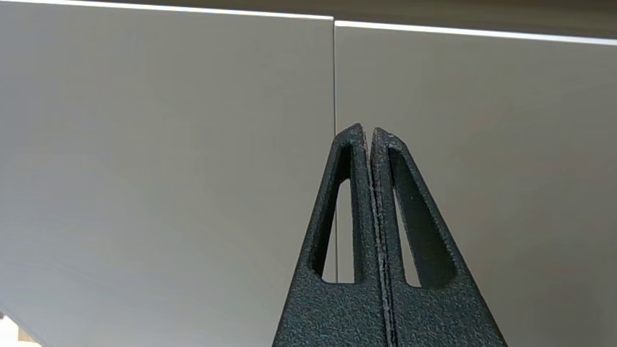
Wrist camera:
What's the extra depth of the point at [571, 335] beyond the point at [299, 214], in cm?
Around 7.0 cm.

Next: the cabinet doors at [156, 143] or the point at [59, 340], which is closer to the camera?
The cabinet doors at [156, 143].

What's the camera depth reading for the point at [494, 50], in cm?
Around 26.1 cm.

How far off is the point at [1, 245] from whoever took this picture, in cm?
Around 54.4 cm.

Between the point at [141, 106] and the point at [375, 62], which is nearer the lens?
The point at [375, 62].

